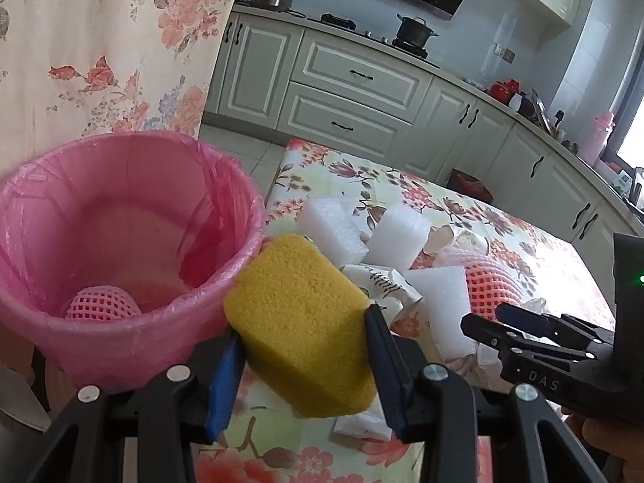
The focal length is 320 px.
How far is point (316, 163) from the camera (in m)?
0.498
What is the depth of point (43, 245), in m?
0.234
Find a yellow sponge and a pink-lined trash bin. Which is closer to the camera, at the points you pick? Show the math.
Yellow sponge: pixel (302, 324), depth ~ 10.6 cm
Pink-lined trash bin: pixel (121, 253), depth ~ 34.7 cm
Compare the depths: 10.6 < 34.7
Answer: yellow sponge
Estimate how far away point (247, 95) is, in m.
1.698
